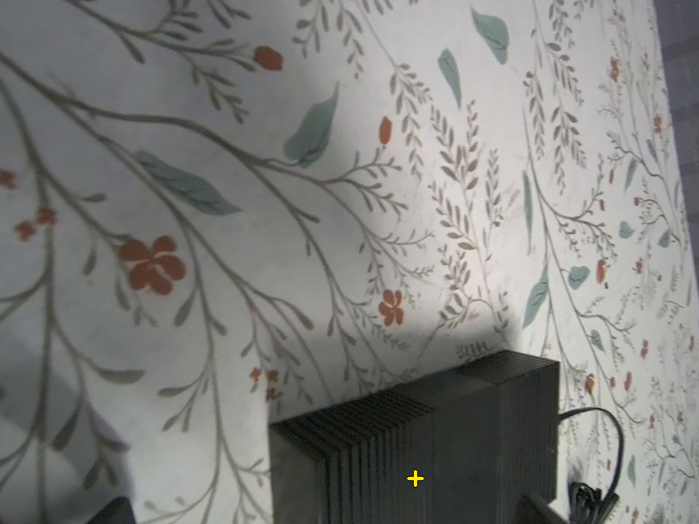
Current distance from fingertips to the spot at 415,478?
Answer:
~1.9 inches.
